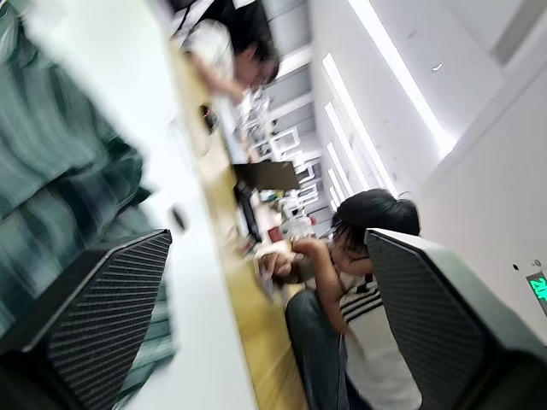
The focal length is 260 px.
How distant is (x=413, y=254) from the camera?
7.0 centimetres

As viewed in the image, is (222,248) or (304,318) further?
(304,318)

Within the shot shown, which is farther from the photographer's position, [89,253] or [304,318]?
[304,318]

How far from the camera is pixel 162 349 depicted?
10.60 inches

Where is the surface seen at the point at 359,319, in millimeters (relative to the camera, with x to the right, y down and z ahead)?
(248, 281, 734)

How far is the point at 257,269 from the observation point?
743mm

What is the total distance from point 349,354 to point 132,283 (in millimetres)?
851

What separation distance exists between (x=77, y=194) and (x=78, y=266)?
21.1cm

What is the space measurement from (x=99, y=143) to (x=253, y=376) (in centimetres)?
43.2

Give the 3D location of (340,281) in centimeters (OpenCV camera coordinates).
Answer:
(22.7, 20.1, 85.4)

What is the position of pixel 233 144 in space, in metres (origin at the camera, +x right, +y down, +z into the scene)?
(-0.153, -0.306, 1.046)

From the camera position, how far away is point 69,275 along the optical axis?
2.40 inches

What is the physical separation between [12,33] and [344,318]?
0.840 meters

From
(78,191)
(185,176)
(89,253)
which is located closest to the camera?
(89,253)

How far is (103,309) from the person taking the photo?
0.064 meters

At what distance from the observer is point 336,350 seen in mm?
762

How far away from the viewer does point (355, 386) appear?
785mm

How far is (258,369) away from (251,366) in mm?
29

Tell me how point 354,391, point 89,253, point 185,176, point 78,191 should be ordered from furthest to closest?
point 354,391
point 185,176
point 78,191
point 89,253

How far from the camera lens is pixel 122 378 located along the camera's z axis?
0.073 m

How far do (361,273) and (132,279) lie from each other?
0.761 meters

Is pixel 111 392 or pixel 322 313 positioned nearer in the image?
pixel 111 392

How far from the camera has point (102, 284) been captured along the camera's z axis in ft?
0.207
